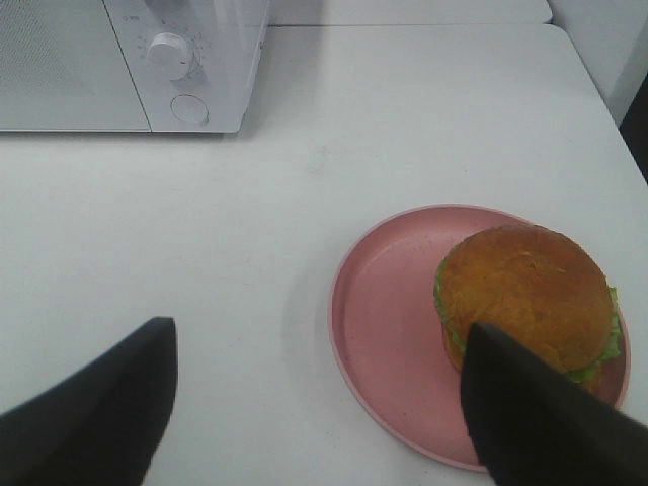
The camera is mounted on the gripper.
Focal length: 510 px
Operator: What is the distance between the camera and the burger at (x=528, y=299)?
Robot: 27.9 cm
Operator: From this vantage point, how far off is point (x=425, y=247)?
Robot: 42.1 cm
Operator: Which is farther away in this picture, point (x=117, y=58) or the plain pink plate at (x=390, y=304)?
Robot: point (x=117, y=58)
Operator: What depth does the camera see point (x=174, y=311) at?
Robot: 40.0 cm
